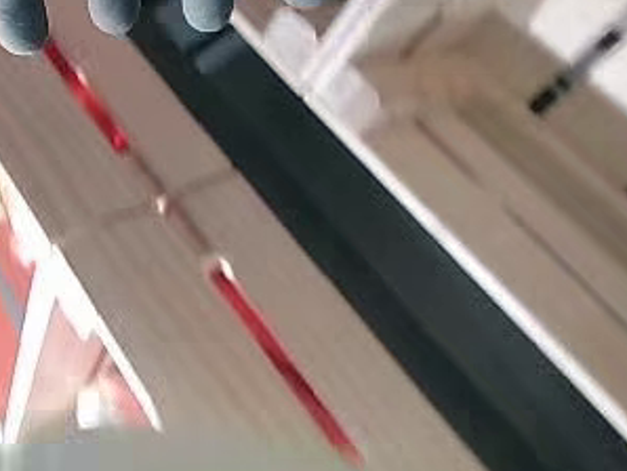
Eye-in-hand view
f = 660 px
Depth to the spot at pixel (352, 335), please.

Approx. 41.6 centimetres.

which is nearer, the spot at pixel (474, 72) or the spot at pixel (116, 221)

The spot at pixel (116, 221).

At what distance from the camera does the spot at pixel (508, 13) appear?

Approx. 48.5 centimetres.

